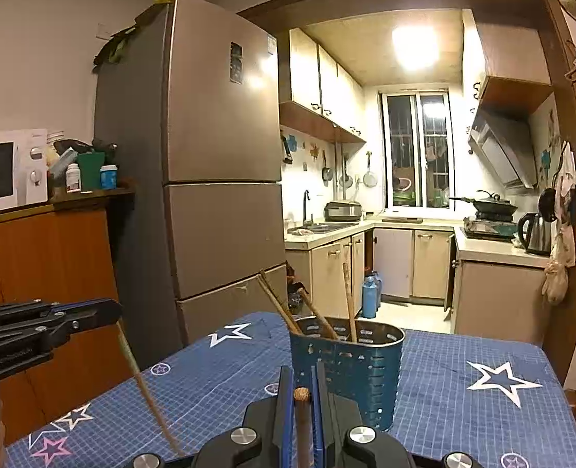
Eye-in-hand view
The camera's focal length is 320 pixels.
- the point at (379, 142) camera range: 328 cm
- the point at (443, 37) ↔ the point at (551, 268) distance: 189 cm
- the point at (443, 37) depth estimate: 188 cm
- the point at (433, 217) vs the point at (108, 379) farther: The point at (433, 217)
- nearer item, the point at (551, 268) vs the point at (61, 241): The point at (61, 241)
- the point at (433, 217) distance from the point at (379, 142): 100 cm
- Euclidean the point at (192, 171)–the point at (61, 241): 46 cm
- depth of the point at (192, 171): 93 cm
